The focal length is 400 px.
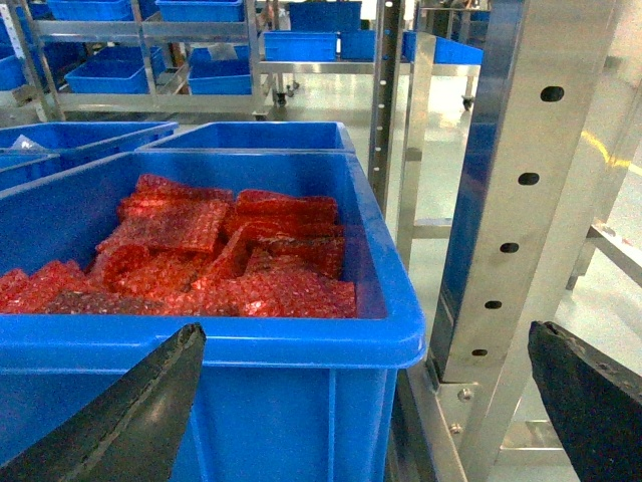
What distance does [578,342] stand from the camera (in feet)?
0.300

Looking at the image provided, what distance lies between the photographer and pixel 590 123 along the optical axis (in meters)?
0.236

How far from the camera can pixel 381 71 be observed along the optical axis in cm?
83.4

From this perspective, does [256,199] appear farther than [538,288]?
Yes

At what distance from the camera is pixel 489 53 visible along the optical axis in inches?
9.42

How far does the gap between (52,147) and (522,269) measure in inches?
45.04

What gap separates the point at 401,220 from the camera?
2.879ft

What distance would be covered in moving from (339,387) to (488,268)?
149mm

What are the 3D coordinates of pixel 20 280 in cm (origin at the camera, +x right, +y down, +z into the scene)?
(-27.0, 2.7, 35.4)

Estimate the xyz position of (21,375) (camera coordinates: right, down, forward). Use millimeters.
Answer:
(-133, 55, 175)

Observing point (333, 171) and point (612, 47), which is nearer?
point (612, 47)

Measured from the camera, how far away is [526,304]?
1.000 feet

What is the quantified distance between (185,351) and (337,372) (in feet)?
0.361

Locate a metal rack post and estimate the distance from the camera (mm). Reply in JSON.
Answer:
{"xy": [522, 181], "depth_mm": 245}

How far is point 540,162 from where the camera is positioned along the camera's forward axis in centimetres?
23.8

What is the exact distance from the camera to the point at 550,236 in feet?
0.899

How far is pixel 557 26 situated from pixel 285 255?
362mm

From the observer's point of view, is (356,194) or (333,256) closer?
(356,194)
